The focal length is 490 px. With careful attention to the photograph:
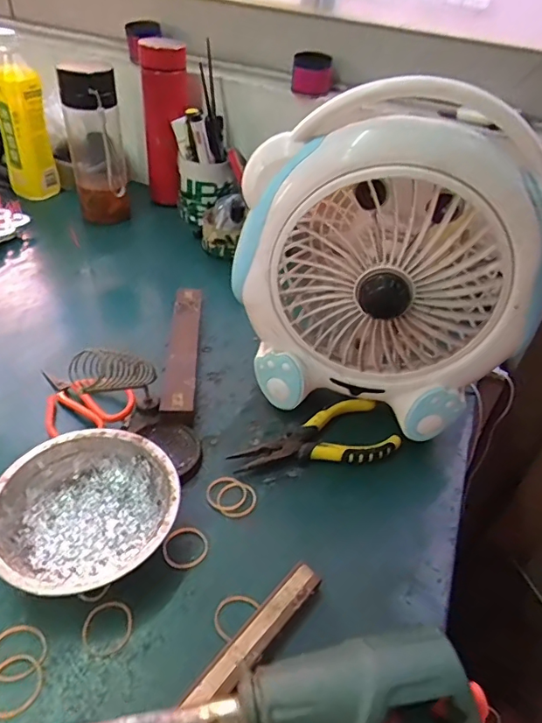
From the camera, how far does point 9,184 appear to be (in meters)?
0.760

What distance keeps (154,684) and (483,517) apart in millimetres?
807

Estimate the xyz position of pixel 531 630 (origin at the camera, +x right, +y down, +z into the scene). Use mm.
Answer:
(437, 450, 825)

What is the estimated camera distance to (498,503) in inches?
36.66

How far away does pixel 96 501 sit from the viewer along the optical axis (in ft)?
1.258

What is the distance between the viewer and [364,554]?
1.240 ft

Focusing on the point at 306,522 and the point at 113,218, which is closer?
the point at 306,522

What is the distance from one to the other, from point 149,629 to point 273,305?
0.851 feet

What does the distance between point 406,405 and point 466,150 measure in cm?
21.5

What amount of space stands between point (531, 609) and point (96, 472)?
794mm

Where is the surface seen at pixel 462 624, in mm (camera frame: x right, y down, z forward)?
(344, 473, 888)

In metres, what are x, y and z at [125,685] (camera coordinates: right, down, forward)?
(-0.088, 0.196, 0.298)

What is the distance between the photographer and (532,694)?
82.3 cm

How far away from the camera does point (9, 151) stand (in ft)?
2.340

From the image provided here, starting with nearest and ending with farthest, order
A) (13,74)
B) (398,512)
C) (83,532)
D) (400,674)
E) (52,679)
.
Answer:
1. (400,674)
2. (52,679)
3. (83,532)
4. (398,512)
5. (13,74)

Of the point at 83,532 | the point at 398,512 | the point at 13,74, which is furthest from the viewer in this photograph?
the point at 13,74

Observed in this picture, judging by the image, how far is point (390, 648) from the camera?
19.7 cm

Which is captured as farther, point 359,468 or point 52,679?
point 359,468

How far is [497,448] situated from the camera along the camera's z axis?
0.866m

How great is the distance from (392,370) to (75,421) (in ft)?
0.958

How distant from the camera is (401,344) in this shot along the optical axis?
0.421 m

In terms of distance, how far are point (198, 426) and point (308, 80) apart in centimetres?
47.9
